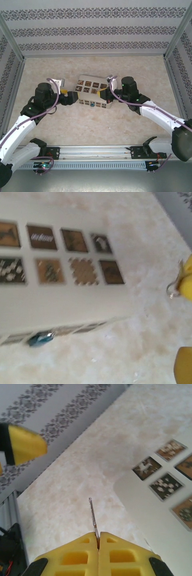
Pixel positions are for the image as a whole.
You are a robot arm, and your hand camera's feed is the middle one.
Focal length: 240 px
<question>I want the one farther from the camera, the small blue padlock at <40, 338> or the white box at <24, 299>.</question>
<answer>The small blue padlock sits farther back.</answer>
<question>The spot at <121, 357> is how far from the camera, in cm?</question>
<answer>It's 40.9 centimetres away.</answer>
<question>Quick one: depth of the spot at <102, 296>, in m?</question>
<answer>0.322 metres.</answer>
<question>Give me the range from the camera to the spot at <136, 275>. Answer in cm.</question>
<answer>Depth: 52.9 centimetres.</answer>
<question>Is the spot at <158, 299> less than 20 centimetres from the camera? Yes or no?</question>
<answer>no</answer>
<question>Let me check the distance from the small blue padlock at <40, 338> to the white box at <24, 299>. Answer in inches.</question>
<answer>Around 2.6 inches, point to point.</answer>
